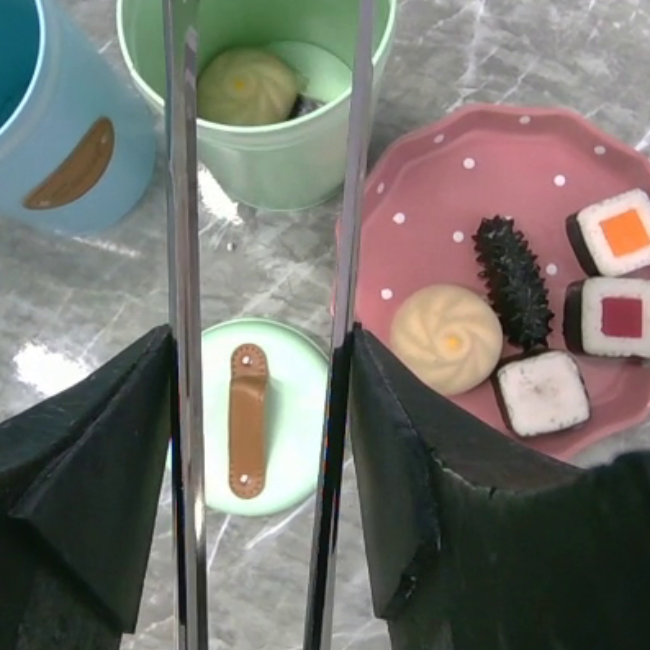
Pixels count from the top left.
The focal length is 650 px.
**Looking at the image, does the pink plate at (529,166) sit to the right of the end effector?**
yes

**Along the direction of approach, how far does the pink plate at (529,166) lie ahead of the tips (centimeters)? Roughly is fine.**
20 cm

